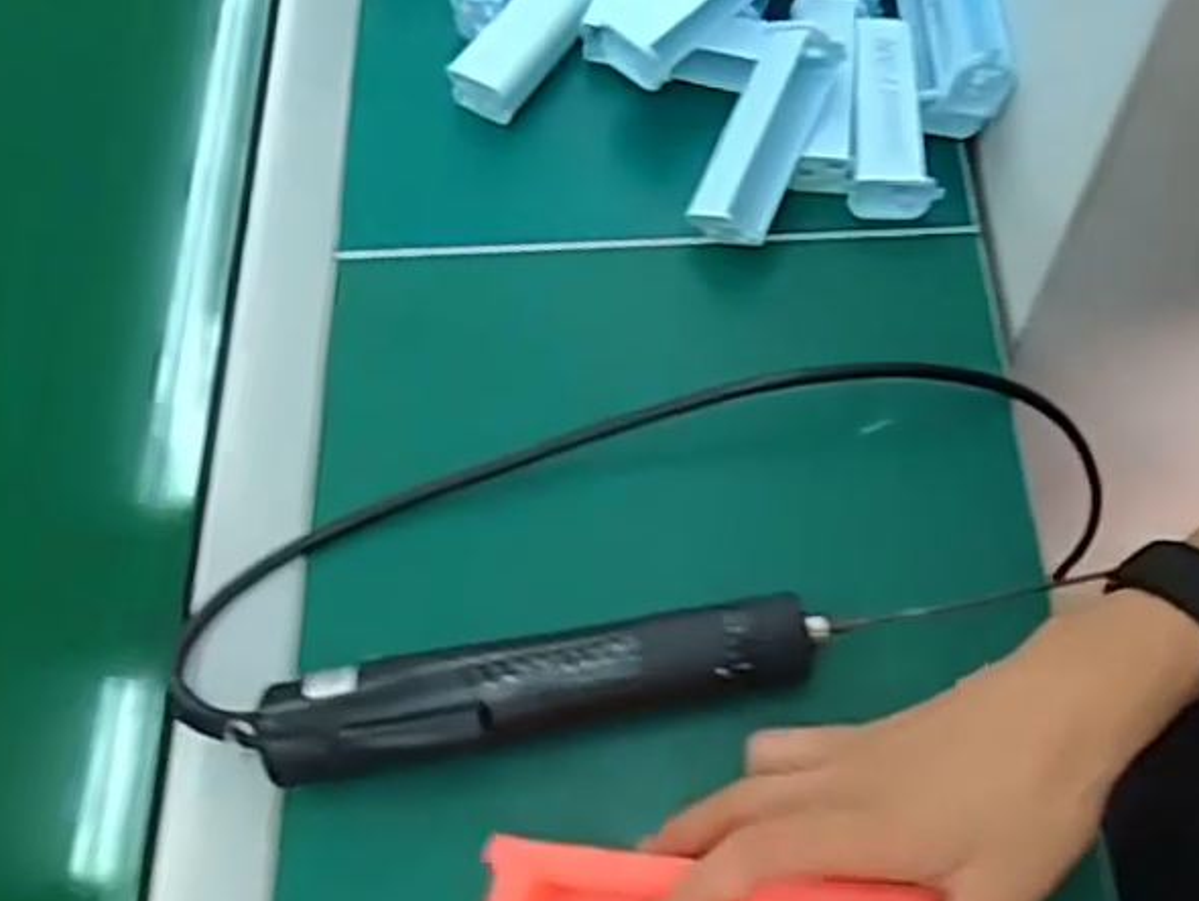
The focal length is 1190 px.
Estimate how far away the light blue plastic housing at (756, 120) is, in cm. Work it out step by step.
Opposite edges: (816, 26), (716, 241)
Actual size: about 10.5 cm
Size in pixels = sqrt((816 - 716)^2 + (241 - 26)^2) = 237 px
Depth = focal length * actual size / size in pixels = 1190 * 10.5 / 237 = 52.7 cm
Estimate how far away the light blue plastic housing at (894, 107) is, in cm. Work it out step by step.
Opposite edges: (894, 18), (893, 221)
Actual size: about 9.4 cm
Size in pixels = sqrt((894 - 893)^2 + (221 - 18)^2) = 203 px
Depth = focal length * actual size / size in pixels = 1190 * 9.4 / 203 = 55.1 cm
